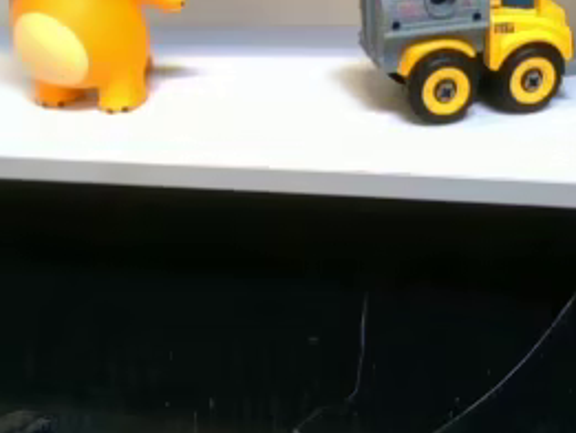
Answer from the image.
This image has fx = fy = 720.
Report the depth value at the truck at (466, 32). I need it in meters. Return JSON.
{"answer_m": 0.315}

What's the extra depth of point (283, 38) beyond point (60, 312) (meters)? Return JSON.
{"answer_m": 0.073}

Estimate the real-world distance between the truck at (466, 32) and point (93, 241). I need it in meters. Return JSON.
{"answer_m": 0.256}

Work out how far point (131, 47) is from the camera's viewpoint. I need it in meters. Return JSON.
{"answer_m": 0.368}

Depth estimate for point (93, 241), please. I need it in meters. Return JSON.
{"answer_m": 0.447}

